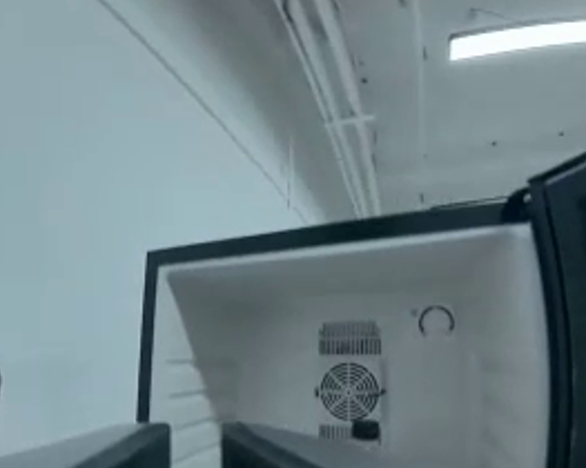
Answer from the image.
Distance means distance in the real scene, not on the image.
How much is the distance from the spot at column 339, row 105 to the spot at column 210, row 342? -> about 2394 mm
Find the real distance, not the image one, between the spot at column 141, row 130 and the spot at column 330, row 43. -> about 1403 mm
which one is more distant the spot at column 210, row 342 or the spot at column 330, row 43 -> the spot at column 330, row 43
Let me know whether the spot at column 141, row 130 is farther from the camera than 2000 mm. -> no
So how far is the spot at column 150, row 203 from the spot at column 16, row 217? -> about 456 mm
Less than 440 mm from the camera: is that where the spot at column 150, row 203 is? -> no
